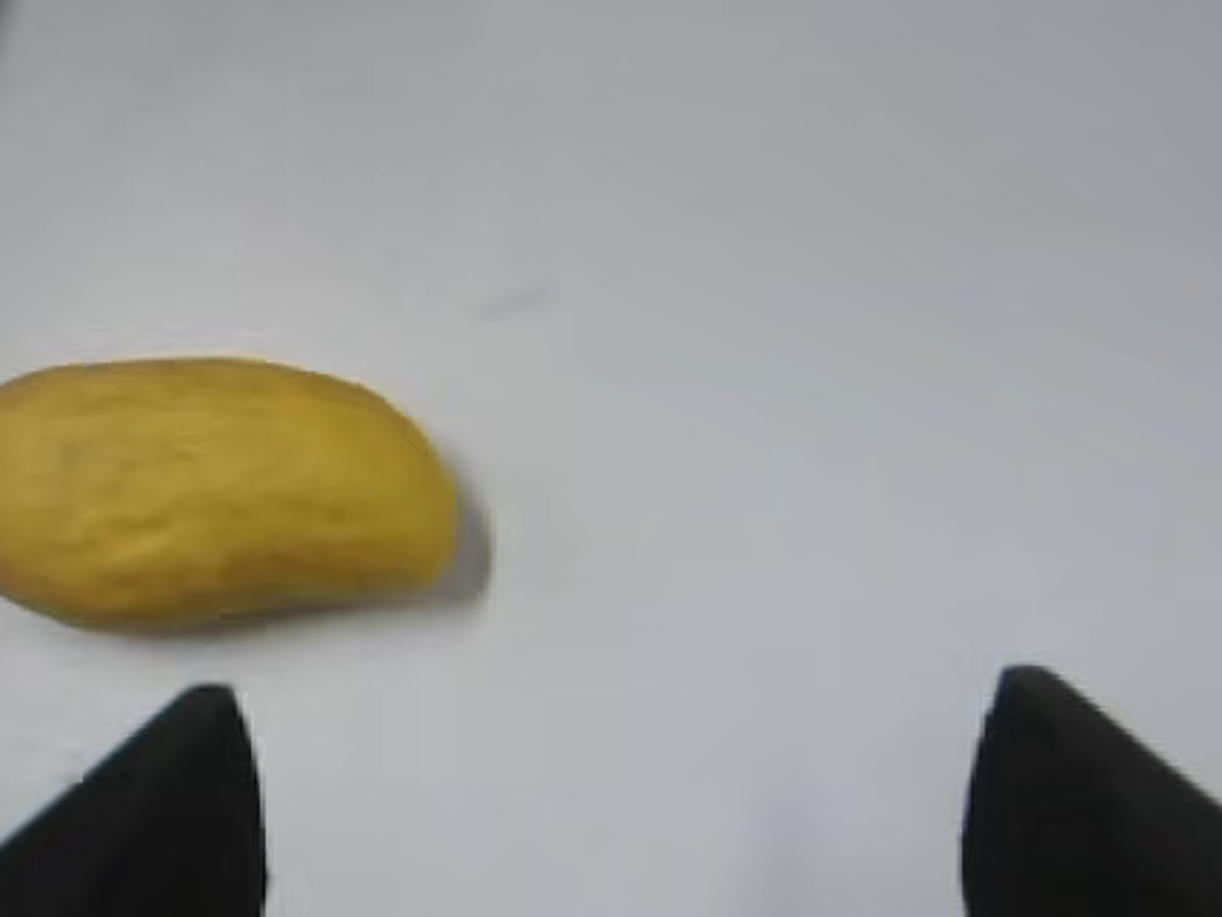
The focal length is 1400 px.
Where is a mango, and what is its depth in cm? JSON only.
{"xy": [189, 487], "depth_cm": 32.0}
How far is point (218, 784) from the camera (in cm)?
10.8
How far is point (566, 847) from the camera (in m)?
0.35
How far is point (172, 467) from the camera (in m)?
0.32
